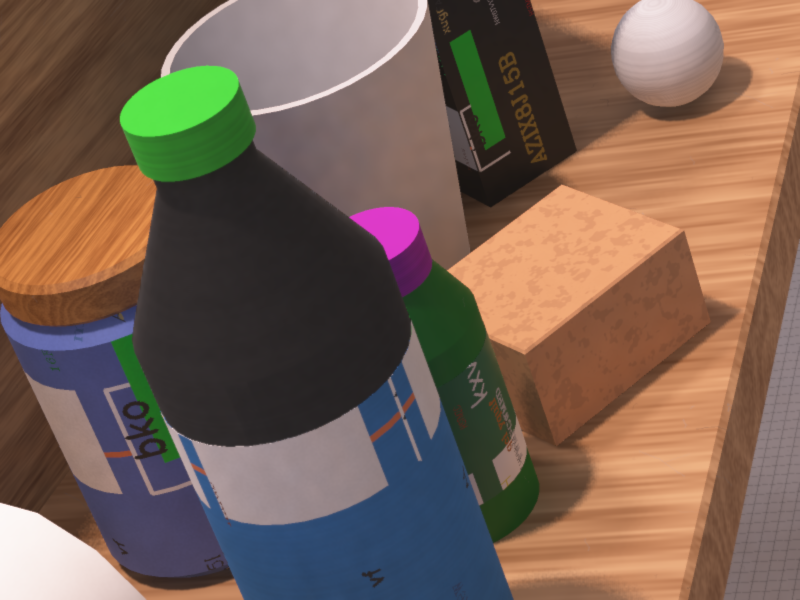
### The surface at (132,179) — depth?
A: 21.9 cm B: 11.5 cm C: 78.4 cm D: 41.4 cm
C

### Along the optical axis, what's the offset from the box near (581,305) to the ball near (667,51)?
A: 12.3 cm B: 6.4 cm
A

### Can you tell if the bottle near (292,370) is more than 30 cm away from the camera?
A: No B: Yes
B

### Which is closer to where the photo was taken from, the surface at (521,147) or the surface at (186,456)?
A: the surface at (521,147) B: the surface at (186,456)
B

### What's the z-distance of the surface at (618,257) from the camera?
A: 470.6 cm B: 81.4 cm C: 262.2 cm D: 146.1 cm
B

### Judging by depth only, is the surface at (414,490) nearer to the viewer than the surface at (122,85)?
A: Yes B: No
A

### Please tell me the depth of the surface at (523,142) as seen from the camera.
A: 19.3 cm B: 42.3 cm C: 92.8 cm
C

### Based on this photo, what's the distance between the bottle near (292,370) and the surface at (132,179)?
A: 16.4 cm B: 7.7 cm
A

